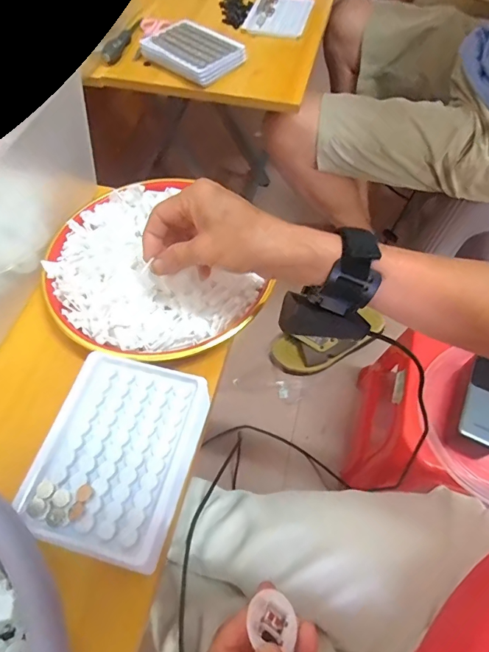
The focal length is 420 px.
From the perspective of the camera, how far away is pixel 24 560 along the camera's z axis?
0.657 feet

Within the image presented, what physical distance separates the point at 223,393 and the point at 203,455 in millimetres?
149

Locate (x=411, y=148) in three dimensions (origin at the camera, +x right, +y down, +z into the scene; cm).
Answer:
(26.6, -28.3, 66.6)

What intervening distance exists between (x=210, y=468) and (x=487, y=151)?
71.2 cm

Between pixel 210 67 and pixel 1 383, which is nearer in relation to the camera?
pixel 1 383

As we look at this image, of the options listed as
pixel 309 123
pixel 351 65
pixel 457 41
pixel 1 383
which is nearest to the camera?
pixel 1 383

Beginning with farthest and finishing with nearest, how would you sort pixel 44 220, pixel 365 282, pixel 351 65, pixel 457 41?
pixel 351 65 > pixel 457 41 > pixel 44 220 > pixel 365 282

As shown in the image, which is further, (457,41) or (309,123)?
(457,41)

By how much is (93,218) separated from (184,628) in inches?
18.05

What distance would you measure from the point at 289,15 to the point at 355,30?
0.20m

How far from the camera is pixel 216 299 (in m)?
0.38

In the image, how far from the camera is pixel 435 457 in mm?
553

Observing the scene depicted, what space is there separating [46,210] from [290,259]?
29.0cm

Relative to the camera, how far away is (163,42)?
616mm

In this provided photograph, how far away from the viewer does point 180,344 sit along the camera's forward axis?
13.98 inches

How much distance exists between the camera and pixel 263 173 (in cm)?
119.8

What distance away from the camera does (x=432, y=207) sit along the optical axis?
3.439 ft

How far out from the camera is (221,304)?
37.5 centimetres

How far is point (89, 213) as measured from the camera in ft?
1.44

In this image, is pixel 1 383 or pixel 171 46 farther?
pixel 171 46

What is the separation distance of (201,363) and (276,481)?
1.686ft

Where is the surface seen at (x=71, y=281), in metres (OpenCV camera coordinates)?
(-0.161, -0.041, 0.387)

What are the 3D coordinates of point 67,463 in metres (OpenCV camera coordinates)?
(-0.124, 0.096, 0.293)
